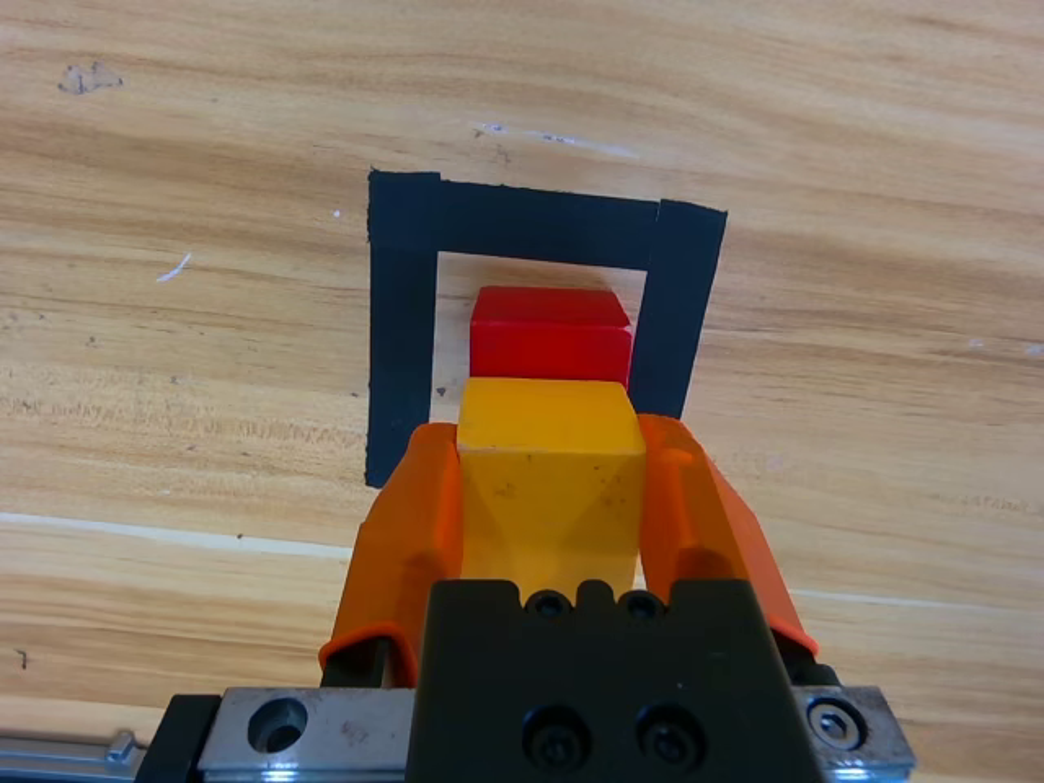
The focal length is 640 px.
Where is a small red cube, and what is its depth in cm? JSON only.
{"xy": [548, 333], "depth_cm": 15.3}
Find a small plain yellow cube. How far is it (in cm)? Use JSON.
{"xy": [545, 473], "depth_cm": 13.1}
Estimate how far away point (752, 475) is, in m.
0.217
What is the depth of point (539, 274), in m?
0.191
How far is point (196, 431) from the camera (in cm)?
21.3
